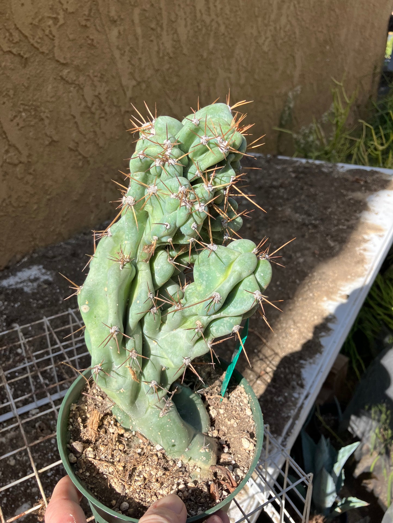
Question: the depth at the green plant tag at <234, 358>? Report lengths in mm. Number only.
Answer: 306

